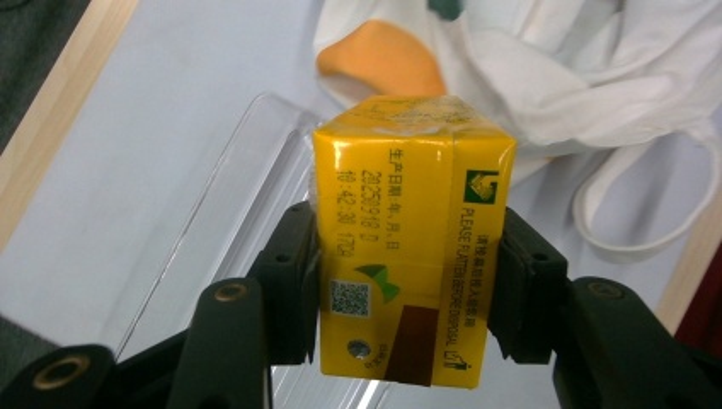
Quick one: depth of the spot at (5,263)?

about 31.2 centimeters

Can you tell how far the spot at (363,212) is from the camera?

about 8.1 centimeters

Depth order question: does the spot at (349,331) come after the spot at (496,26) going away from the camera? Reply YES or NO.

NO

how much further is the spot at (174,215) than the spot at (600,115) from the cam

about 4.9 centimeters

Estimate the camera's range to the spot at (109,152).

about 31.4 centimeters

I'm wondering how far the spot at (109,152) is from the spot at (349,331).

about 31.8 centimeters

